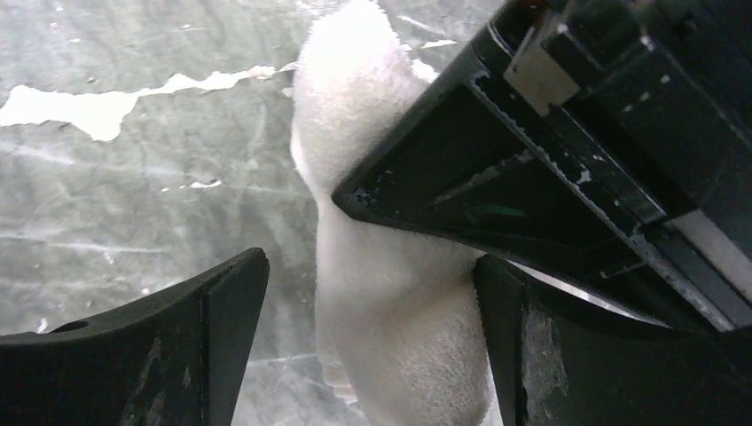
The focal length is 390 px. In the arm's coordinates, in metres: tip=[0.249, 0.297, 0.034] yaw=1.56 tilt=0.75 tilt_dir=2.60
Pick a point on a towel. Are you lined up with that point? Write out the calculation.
Towel: at (400, 343)
Going straight down, the gripper lands at: (368, 259)
Offset right in the image ≈ -0.001 m
Offset up in the image ≈ -0.020 m
Image right, in the arm's axes = (cos(yaw), sin(yaw)) = (cos(1.56), sin(1.56)) = (0.011, 1.000)
Image up, in the arm's axes = (-sin(yaw), cos(yaw)) = (-1.000, 0.011)
Move = offset right × image right + offset up × image up = -0.001 × (0.011, 1.000) + (-0.020) × (-1.000, 0.011) = (0.020, -0.001) m
New position = tip + move = (0.249, 0.297) + (0.020, -0.001) = (0.269, 0.296) m
Distance to move = √(0.020² + (-0.001)²) = 0.02002 m
Lined up (within 0.02 m)? 0.02002 ≥ 0.02, so no
